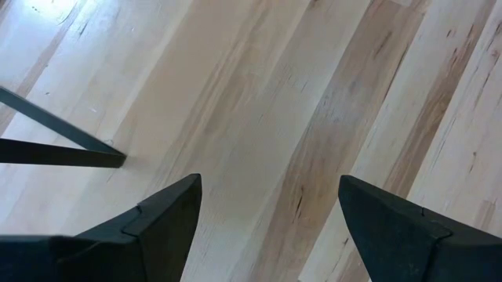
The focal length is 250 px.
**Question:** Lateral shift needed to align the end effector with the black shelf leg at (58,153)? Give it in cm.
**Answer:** Left 12.5 cm.

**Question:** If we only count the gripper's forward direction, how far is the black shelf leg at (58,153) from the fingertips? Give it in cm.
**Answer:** ~4.1 cm.

